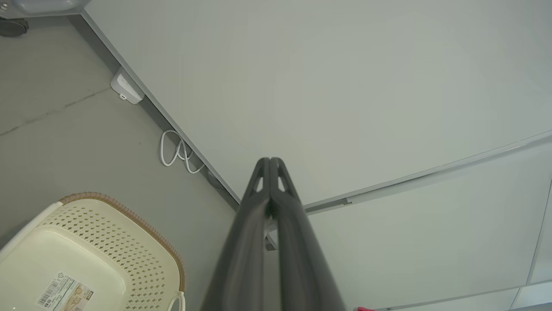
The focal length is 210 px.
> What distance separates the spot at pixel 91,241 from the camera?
roughly 16.3 in
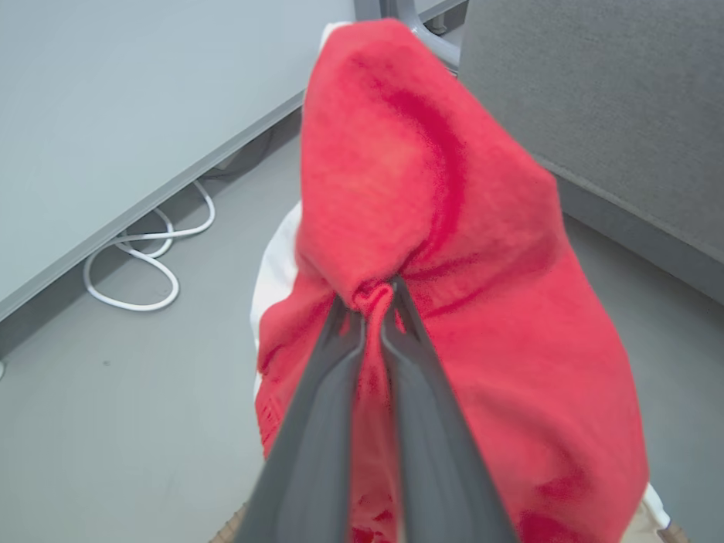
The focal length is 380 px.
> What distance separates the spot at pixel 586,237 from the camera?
roughly 17.7 in
